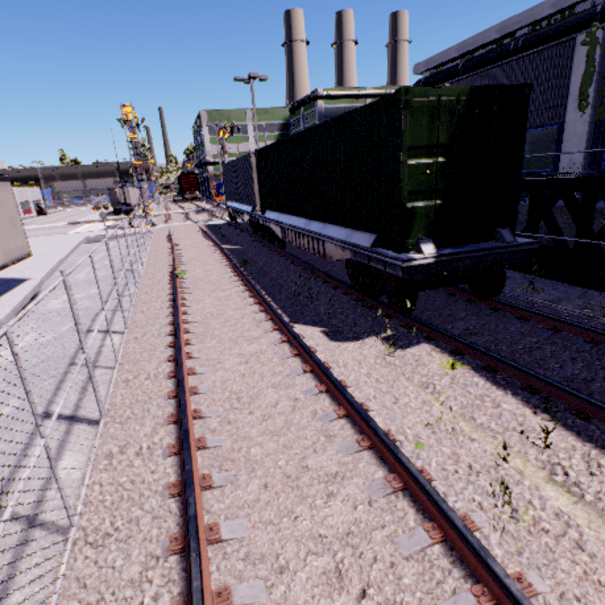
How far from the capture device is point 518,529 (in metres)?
3.46

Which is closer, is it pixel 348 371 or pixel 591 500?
pixel 591 500

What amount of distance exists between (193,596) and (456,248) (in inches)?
275

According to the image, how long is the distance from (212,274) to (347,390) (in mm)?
9987

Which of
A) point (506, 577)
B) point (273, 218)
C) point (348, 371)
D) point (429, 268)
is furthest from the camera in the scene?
point (273, 218)

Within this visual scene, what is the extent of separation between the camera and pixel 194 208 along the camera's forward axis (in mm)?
56402

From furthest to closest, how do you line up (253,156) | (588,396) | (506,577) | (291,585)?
(253,156) → (588,396) → (291,585) → (506,577)

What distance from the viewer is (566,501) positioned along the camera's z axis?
154 inches

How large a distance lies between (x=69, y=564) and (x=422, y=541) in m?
3.05

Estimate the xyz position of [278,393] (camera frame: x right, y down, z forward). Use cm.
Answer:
(-35, 134, 604)

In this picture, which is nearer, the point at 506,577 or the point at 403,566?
the point at 506,577

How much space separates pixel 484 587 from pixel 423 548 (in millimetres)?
525

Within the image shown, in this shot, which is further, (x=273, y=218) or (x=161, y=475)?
(x=273, y=218)

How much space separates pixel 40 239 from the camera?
31857 millimetres

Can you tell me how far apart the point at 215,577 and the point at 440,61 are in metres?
37.2

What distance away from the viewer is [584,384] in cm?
570

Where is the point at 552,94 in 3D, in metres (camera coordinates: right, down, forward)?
(8.79, -7.24, 15.68)

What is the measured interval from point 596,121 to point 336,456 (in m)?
15.2

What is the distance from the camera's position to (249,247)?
20288 millimetres

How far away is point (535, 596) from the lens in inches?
112

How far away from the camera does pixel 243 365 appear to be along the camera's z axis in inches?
278

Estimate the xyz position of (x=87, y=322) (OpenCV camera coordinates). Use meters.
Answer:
(-5.53, 0.54, 10.75)

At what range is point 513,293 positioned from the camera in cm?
1001
